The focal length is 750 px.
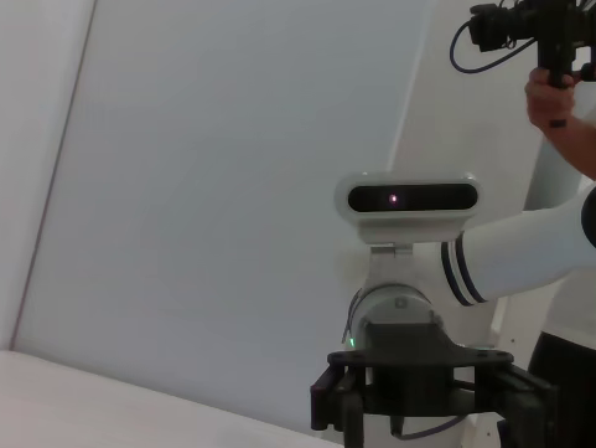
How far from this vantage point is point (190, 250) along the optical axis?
0.898 meters

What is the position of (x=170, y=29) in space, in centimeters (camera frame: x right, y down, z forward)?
(-14.8, -22.7, 88.4)

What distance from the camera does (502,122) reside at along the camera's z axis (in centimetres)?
173.1

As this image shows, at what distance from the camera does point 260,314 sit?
0.895 m

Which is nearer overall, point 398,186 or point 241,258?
point 398,186

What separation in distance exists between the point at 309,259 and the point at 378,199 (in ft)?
1.060

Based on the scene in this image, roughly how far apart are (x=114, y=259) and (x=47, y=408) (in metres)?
0.203

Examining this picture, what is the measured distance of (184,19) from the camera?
88.2 centimetres

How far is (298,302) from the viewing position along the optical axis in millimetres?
890

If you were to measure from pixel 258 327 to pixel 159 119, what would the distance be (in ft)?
0.890

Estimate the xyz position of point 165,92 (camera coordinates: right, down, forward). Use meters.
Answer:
(-0.155, -0.154, 0.889)

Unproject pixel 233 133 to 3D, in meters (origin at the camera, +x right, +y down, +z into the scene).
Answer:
(-0.076, -0.106, 0.886)

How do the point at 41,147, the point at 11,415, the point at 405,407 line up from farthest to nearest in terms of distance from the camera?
the point at 41,147 > the point at 11,415 > the point at 405,407

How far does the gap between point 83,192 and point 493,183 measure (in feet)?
3.607

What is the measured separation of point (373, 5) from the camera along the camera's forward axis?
2.843 ft

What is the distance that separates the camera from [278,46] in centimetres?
87.6

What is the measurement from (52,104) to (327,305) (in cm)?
38.9

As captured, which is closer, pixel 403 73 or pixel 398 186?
pixel 398 186

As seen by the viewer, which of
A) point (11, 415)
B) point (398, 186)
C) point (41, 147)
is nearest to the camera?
point (398, 186)

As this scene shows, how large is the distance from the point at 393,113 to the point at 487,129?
92.5cm

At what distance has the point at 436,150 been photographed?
174.5 cm

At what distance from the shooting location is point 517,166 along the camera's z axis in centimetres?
173.8
